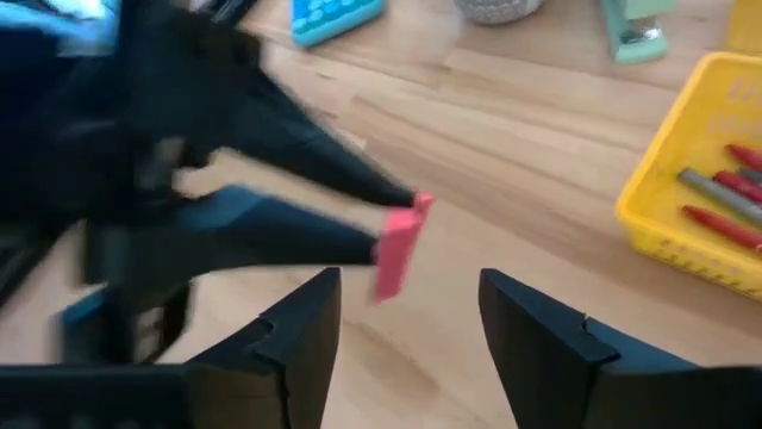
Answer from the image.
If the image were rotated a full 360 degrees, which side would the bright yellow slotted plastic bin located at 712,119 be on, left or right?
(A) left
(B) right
B

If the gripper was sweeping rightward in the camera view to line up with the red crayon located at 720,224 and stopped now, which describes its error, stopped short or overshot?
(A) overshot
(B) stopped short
B

